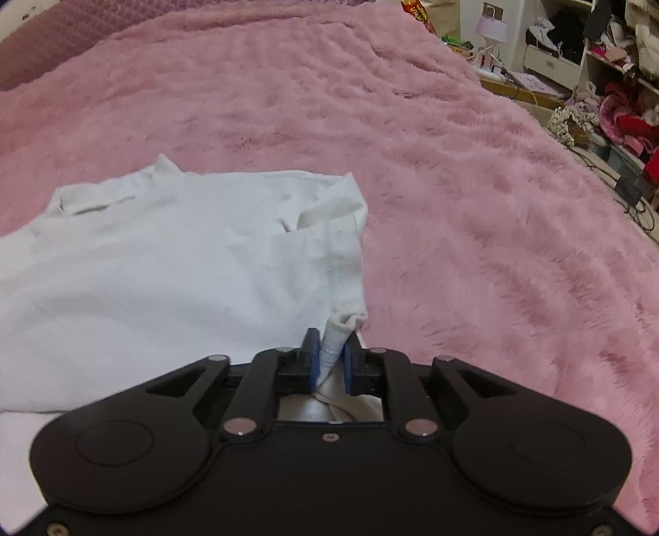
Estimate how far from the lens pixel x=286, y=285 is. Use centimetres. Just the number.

16.6

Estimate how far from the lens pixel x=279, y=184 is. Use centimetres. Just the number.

26.1

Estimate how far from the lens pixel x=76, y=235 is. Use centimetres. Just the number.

21.2

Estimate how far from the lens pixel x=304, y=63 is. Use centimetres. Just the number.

61.6

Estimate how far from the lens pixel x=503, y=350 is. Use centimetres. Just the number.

16.4

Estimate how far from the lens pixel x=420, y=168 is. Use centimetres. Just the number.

29.5

